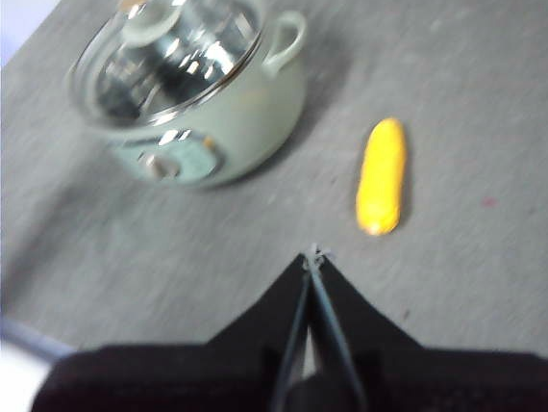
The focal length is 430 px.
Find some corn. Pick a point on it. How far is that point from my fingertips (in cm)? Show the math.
Where the fingertips would meet: pixel (314, 263), depth ~ 13.4 cm
Corn: pixel (381, 176), depth ~ 42.0 cm
Ahead = object depth - fingertip depth = 42.0 - 13.4 = 28.6 cm
Right of the fingertips ~ 6.4 cm
Down from the fingertips ~ -2.9 cm
Distance = sqrt(ahead**2 + right**2 + down**2) = sqrt(28.6**2 + 6.4**2 + (-2.9)**2) = 29.5 cm
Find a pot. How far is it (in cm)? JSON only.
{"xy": [207, 103], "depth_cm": 40.8}
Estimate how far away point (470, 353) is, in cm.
5.8
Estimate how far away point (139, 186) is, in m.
0.564
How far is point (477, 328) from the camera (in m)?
0.354
